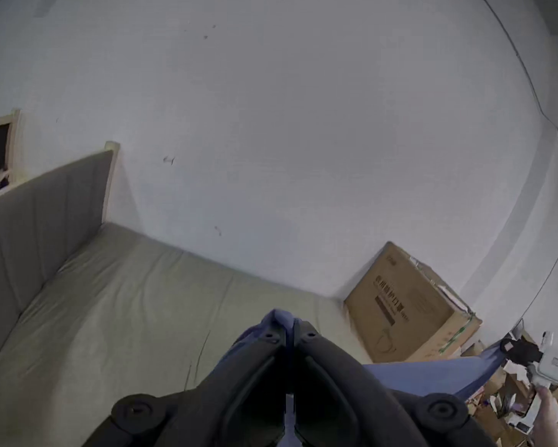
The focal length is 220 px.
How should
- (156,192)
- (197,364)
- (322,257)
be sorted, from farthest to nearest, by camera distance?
(322,257)
(156,192)
(197,364)

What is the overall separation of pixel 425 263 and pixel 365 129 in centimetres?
108.9

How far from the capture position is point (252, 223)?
40.80 inches

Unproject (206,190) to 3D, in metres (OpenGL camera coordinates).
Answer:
(-0.326, 0.151, -0.940)

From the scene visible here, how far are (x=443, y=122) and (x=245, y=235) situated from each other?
1271 millimetres

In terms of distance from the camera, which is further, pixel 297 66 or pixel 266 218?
pixel 266 218

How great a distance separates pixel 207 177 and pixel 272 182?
289mm

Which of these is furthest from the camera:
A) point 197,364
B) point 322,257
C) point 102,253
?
point 322,257

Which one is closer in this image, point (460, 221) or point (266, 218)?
point (266, 218)

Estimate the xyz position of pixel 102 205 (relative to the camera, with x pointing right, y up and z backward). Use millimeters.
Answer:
(-828, 92, -810)

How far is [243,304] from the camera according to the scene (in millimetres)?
910

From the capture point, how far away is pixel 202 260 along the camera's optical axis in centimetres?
104.0

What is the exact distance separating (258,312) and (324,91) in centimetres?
100.4

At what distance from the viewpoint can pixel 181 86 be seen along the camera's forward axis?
0.73 m

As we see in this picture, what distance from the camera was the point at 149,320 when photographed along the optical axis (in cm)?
59.8

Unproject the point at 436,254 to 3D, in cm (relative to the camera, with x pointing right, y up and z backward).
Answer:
(117.1, -21.7, -133.1)

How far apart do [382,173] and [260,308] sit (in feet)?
2.93

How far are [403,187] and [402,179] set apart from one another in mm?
45

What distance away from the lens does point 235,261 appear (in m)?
1.12

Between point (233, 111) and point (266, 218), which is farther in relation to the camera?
point (266, 218)

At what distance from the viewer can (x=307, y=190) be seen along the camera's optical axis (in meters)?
1.01

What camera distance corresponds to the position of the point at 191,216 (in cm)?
98.0

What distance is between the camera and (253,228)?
104.9 cm
